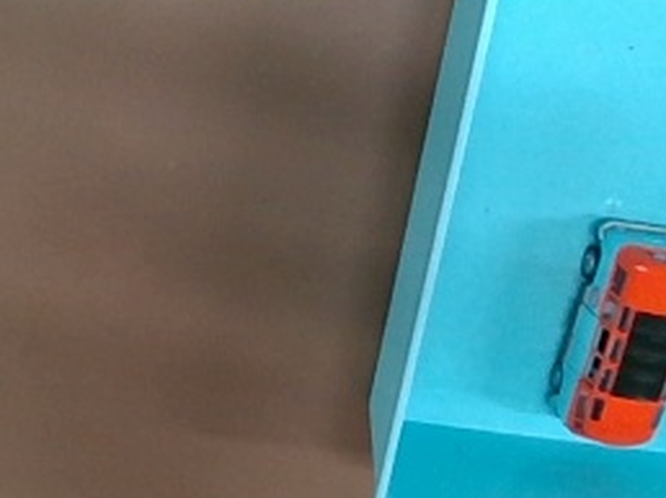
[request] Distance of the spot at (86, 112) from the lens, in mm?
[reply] Around 522mm.
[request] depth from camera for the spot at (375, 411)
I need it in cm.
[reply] Looks like 55cm.
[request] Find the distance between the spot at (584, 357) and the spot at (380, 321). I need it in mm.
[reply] That's roughly 114mm.
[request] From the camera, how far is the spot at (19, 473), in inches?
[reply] It's 23in away.
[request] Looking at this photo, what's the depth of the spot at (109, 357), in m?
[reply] About 0.57m.
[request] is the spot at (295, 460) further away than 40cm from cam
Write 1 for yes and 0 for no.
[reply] 1
